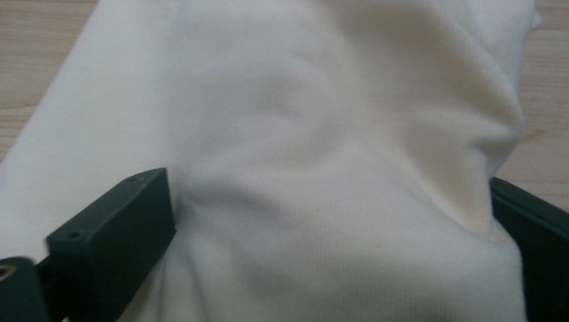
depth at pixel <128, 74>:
11.4 cm
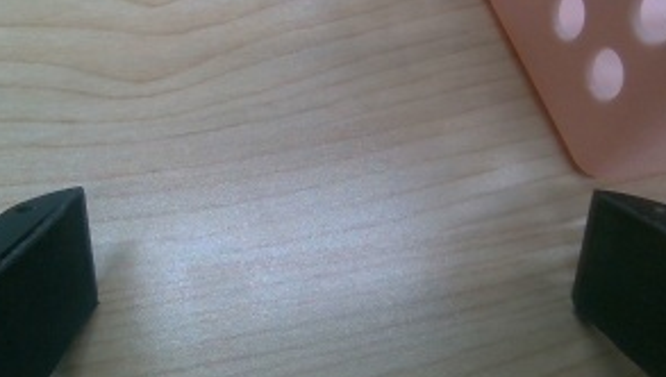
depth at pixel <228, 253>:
9.9 cm
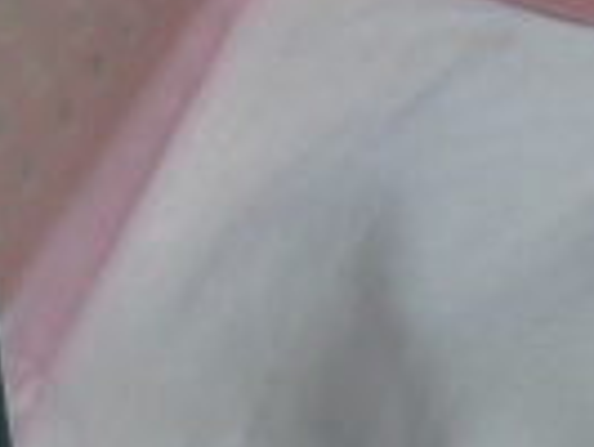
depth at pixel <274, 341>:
20.6 cm
